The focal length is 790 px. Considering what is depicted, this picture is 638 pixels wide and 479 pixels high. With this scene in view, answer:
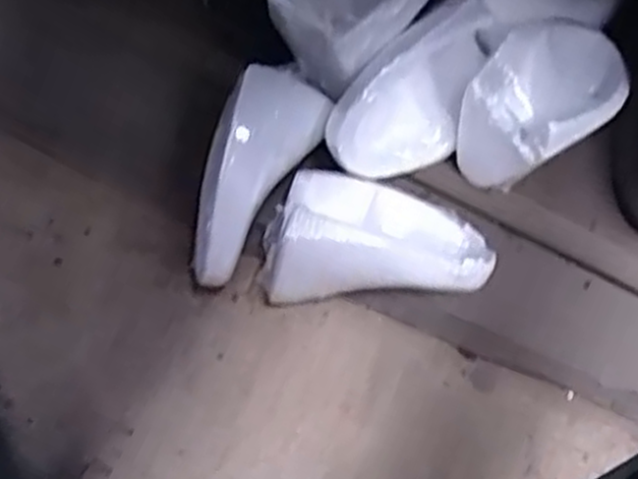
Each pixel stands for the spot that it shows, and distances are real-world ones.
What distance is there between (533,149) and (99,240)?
31.7cm

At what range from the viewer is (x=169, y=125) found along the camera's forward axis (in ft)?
2.067

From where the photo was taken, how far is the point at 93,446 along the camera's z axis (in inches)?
21.25

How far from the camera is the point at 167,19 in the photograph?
65.9 centimetres

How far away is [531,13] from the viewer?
23.19 inches

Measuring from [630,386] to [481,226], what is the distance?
6.15 inches

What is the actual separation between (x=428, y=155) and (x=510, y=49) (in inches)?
3.52

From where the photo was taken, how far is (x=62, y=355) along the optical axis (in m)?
0.567

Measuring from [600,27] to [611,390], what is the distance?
27.7 cm

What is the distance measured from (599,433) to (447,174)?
8.43 inches

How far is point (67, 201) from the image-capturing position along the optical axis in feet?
1.999

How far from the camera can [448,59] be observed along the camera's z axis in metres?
0.578

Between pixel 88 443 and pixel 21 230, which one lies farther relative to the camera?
pixel 21 230

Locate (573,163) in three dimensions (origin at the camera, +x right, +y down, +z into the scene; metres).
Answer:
(0.189, -0.055, 0.585)

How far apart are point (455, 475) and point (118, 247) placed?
0.968 feet

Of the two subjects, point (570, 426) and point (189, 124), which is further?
point (189, 124)

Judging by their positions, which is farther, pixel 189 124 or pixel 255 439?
pixel 189 124

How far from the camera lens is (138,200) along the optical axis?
2.004 feet

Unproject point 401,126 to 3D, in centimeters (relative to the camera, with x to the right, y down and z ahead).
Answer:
(5.9, -7.6, 56.3)

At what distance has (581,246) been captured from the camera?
57.3 centimetres

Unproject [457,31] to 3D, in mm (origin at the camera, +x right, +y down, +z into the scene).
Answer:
(97, -140, 565)
